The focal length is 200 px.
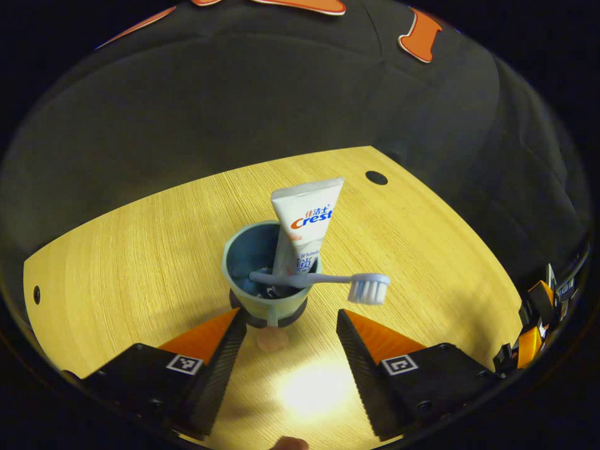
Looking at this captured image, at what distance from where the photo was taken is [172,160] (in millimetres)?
254

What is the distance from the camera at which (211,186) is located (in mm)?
314

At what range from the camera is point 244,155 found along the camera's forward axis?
329 mm

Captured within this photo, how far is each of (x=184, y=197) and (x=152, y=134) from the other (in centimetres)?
13.4

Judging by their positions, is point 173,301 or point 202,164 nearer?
point 173,301

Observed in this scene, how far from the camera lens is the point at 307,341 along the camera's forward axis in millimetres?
186

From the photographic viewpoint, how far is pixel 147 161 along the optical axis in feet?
0.74

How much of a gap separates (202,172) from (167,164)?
6.8 centimetres

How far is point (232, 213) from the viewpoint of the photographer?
28.4 cm

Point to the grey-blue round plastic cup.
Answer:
[244,250]

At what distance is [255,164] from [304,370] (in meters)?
0.38

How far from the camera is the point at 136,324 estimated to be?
15.3 cm

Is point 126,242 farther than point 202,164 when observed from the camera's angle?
No

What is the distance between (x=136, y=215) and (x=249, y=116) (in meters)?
0.26

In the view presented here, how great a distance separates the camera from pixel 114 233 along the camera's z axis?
0.22m

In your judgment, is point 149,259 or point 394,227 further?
point 394,227

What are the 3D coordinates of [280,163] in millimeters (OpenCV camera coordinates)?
(-36, -139, 377)

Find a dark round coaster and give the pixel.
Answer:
(267, 321)

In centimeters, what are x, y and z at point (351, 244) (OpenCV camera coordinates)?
(7.3, 3.1, 27.5)
